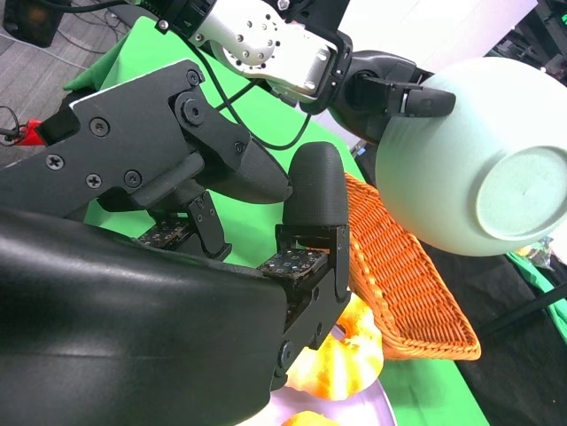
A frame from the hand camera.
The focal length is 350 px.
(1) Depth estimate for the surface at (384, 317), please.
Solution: Its depth is about 33.5 cm.
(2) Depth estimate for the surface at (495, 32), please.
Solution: Its depth is about 232.8 cm.
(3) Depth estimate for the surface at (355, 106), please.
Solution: Its depth is about 33.8 cm.
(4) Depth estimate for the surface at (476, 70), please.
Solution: Its depth is about 30.1 cm.
